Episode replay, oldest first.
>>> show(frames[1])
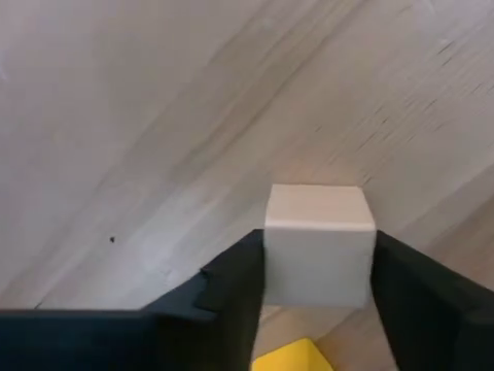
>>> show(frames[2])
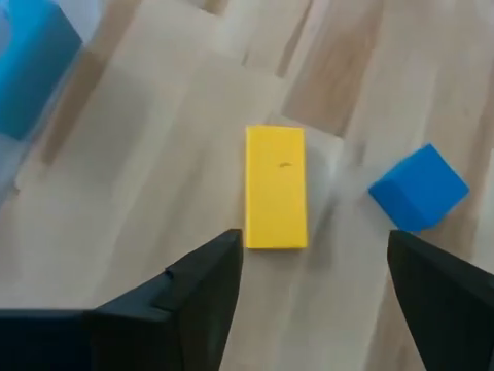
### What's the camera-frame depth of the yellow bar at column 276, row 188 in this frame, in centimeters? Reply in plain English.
The scene depth at the yellow bar at column 276, row 188 is 16.2 centimeters.

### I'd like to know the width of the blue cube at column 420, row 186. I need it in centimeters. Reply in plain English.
The real-world width of the blue cube at column 420, row 186 is close to 3.9 centimeters.

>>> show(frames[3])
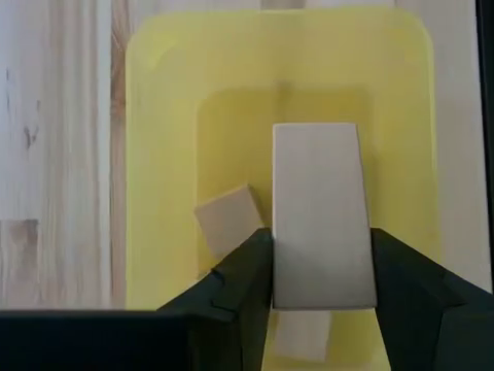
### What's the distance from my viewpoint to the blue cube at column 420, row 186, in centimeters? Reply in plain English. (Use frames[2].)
The depth of the blue cube at column 420, row 186 is 15.8 centimeters.

